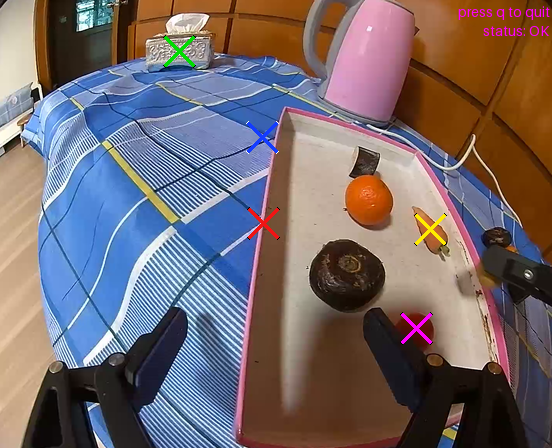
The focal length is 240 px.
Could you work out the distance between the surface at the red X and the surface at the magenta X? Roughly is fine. 4 inches
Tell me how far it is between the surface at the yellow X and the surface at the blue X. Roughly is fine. 8 inches
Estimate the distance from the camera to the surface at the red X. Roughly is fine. 5 inches
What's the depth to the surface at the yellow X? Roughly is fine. 7 inches
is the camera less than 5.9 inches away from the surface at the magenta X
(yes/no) yes
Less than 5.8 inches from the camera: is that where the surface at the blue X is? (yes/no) no
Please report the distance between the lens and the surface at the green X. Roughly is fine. 17 inches
